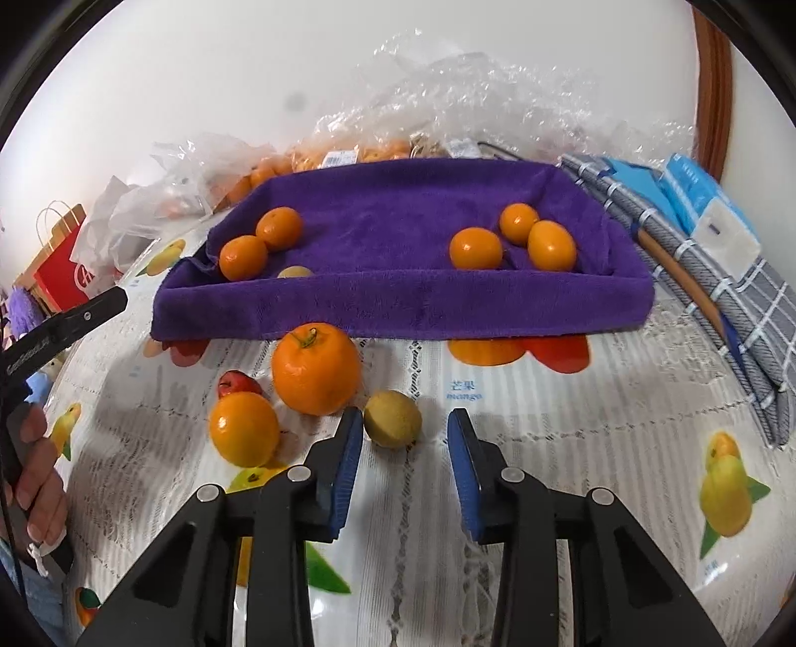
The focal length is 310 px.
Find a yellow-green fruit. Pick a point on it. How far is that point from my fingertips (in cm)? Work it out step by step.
Where the fingertips would meet: pixel (406, 422), depth: about 12.9 cm
Yellow-green fruit: pixel (392, 418), depth: about 11.6 cm
Ahead = object depth - fingertip depth = 11.6 - 12.9 = -1.3 cm
Right of the fingertips: about -0.5 cm
Down from the fingertips: about -0.5 cm
Straight-line distance = sqrt(ahead^2 + right^2 + down^2) = sqrt((-1.3)^2 + (-0.5)^2 + (-0.5)^2) = 1.5 cm
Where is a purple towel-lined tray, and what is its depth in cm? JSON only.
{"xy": [398, 303], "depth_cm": 15.4}
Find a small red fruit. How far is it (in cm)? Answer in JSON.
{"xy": [239, 384], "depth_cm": 13.6}
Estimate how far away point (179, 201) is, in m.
0.30
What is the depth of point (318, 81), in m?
0.33
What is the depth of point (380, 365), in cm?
16.1
